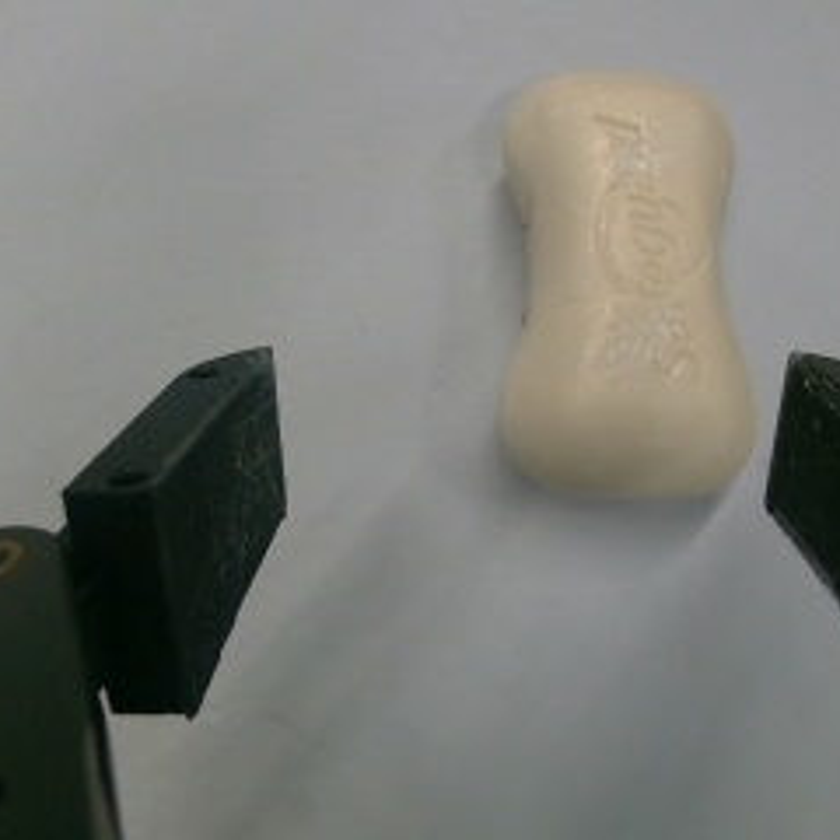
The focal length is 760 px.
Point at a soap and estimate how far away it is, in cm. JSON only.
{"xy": [624, 400], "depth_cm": 14.0}
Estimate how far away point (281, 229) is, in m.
0.175
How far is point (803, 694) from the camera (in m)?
0.159
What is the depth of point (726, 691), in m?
0.157
